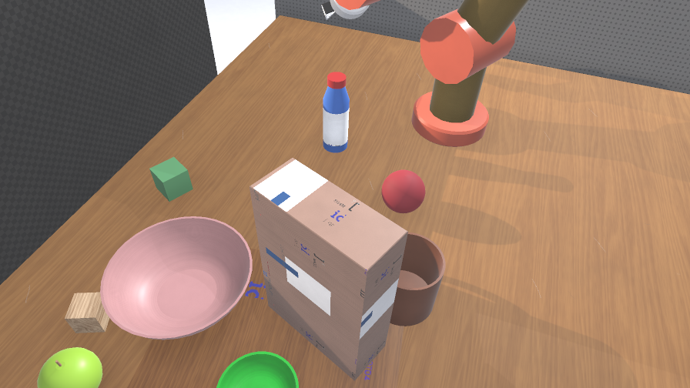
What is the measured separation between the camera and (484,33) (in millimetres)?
703

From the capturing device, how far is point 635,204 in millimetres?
756

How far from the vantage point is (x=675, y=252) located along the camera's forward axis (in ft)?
2.261

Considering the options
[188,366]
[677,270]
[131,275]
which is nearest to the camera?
[188,366]

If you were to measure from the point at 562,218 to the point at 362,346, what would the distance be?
16.62 inches

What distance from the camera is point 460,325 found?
1.948 ft

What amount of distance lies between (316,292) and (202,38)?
3.454ft

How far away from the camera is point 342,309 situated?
0.455 m

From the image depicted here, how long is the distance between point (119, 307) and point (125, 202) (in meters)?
0.219

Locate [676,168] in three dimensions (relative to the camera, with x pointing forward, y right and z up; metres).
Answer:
(0.821, 0.585, 0.044)

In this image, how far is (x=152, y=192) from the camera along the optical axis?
2.430 ft

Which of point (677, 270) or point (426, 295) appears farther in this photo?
point (677, 270)

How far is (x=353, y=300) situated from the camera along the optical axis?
42.7cm

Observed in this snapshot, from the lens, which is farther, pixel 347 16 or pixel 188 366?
pixel 347 16

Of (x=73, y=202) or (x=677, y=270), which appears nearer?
(x=677, y=270)

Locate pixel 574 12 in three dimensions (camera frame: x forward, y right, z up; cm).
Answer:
(96.2, 47.4, 37.5)

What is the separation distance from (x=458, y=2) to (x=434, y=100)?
1.082ft

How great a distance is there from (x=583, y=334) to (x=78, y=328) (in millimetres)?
624

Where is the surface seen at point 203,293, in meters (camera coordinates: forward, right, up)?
(0.607, -0.185, -0.130)

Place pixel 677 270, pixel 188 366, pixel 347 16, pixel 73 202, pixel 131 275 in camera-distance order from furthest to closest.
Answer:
pixel 73 202 → pixel 347 16 → pixel 677 270 → pixel 131 275 → pixel 188 366

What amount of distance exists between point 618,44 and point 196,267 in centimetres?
94.3

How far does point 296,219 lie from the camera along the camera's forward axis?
418 mm

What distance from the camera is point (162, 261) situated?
24.76 inches
